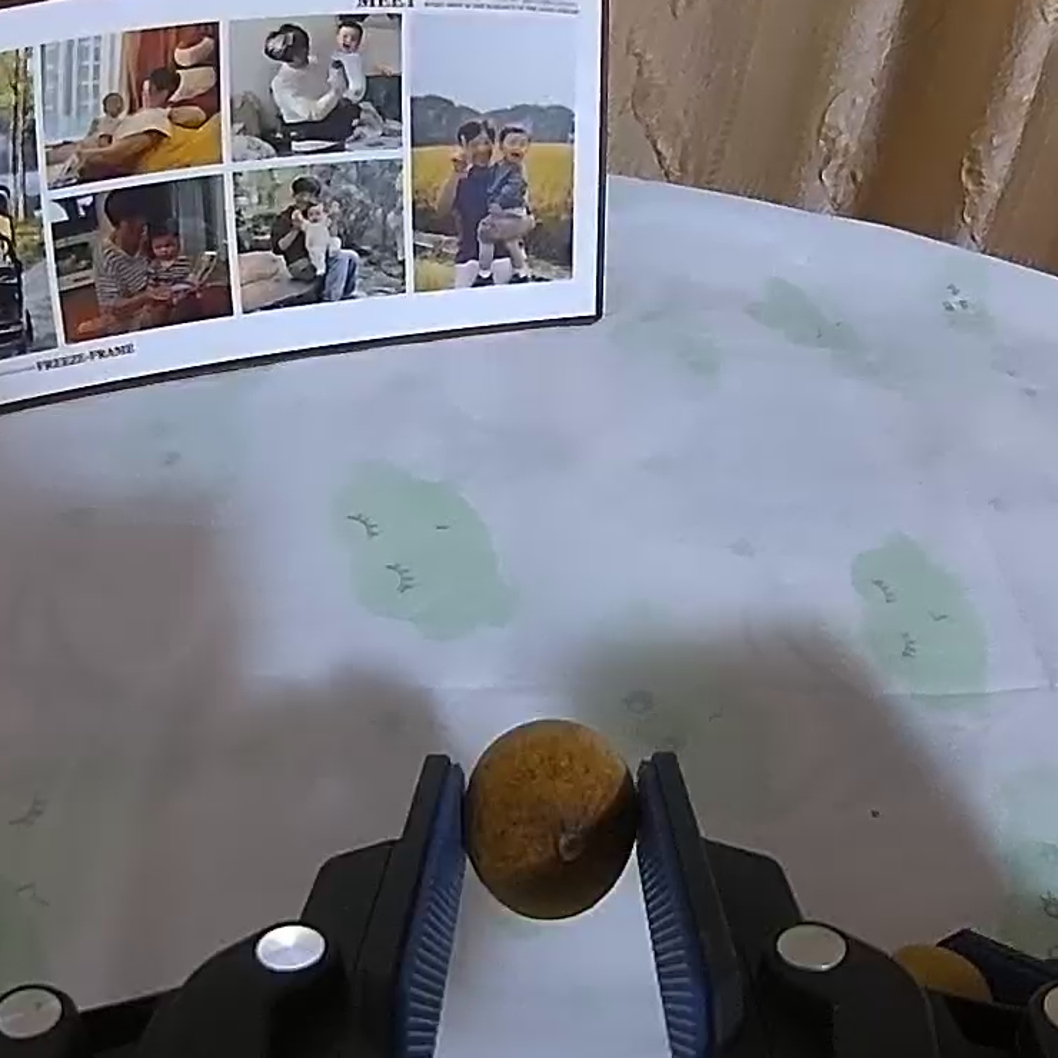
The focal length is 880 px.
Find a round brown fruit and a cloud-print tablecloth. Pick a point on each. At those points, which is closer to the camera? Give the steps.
Round brown fruit: at (546, 872), depth: about 11.1 cm
Cloud-print tablecloth: at (132, 701), depth: about 19.4 cm
Compare the depths: 11.1 < 19.4
Answer: round brown fruit
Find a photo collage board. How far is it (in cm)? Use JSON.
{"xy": [218, 200], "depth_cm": 27.1}
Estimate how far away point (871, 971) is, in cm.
7.2
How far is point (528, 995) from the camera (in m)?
0.160
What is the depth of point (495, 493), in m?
0.269
